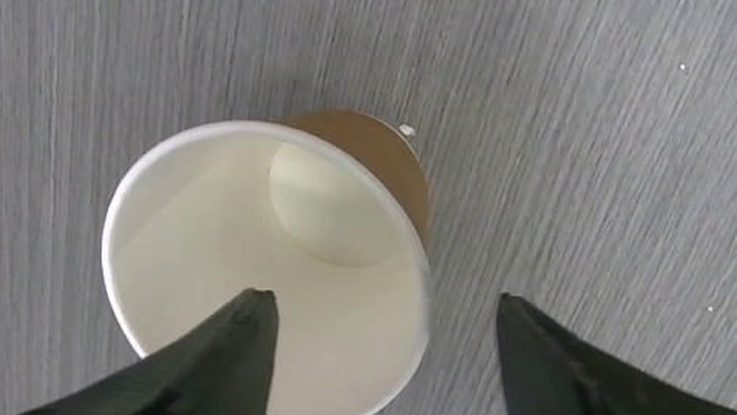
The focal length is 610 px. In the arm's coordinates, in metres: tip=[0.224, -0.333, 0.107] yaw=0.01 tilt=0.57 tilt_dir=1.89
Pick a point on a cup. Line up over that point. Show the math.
Cup: pixel (307, 209)
Spot straight below the gripper: (432, 201)
Offset right in the picture ≈ -0.051 m
Offset up in the picture ≈ -0.005 m
Picture right, in the arm's axes = (cos(yaw), sin(yaw)) = (cos(0.01), sin(0.01)) = (1.000, 0.010)
Picture up, in the arm's axes = (-sin(yaw), cos(yaw)) = (-0.010, 1.000)
Move = offset right × picture right + offset up × picture up = -0.051 × (1.000, 0.010) + (-0.005) × (-0.010, 1.000) = (-0.051, -0.006) m
Target = tip + move = (0.224, -0.333) + (-0.051, -0.006) = (0.173, -0.339) m
Distance to move = √((-0.051)² + (-0.006)²) = 0.051 m
Lined up before moving (within 0.02 m)? 0.051 ≥ 0.02, so no
